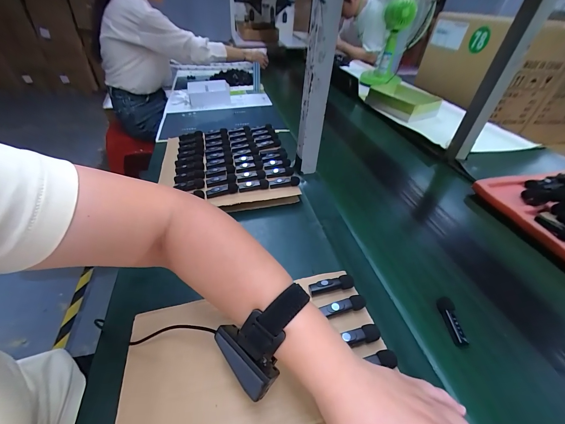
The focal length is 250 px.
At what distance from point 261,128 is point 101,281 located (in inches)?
42.82

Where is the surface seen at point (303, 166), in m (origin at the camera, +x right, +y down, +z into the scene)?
(0.049, -0.107, 0.596)

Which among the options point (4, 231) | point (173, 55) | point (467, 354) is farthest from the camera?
point (173, 55)

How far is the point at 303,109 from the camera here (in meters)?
0.53

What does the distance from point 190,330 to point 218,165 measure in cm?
37.9

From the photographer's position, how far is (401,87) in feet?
3.23

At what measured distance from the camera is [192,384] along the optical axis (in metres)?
0.28

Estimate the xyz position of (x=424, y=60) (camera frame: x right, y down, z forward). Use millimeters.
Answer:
(669, -717, 1194)

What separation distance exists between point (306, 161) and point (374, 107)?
1.797ft

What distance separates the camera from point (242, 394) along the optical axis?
26.8 cm

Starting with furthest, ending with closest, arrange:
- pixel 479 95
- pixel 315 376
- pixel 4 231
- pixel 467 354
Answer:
pixel 479 95 > pixel 467 354 > pixel 315 376 > pixel 4 231

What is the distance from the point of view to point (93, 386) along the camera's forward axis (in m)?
0.30

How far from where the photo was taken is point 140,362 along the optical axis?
11.54 inches

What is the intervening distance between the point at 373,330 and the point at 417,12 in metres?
1.12

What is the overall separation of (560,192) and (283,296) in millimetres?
692

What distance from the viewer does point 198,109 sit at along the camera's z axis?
0.96 metres

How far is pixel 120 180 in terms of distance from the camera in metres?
0.23

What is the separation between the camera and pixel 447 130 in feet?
3.24

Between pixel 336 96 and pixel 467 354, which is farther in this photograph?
pixel 336 96

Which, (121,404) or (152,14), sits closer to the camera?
(121,404)

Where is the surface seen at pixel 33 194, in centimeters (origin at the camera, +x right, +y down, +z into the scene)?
(-16.1, -1.2, 16.4)

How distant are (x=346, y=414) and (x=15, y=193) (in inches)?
10.46
